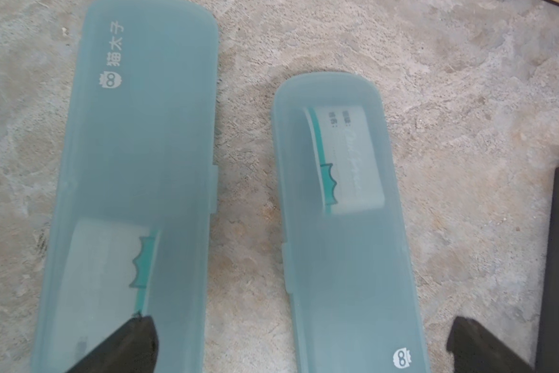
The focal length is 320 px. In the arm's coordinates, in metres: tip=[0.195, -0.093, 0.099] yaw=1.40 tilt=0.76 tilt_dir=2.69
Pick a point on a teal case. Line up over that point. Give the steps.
Teal case: at (127, 252)
Where the gripper would land: (264, 283)
Gap right in the image: about -0.070 m
Gap up in the image: about 0.018 m
Image right, in the arm's axes = (cos(yaw), sin(yaw)) = (cos(1.40), sin(1.40)) = (0.170, 0.985)
Image up, in the arm's axes = (-sin(yaw), cos(yaw)) = (-0.985, 0.170)
Move = gap right * image right + gap up * image up = -0.070 * (0.170, 0.985) + 0.018 * (-0.985, 0.170) = (-0.030, -0.066) m
New position = tip + move = (0.195, -0.093) + (-0.030, -0.066) = (0.165, -0.159) m
Length of the move = sqrt((-0.030)^2 + (-0.066)^2) = 0.072 m
Lined up already (within 0.02 m)? 0.072 >= 0.02, so no
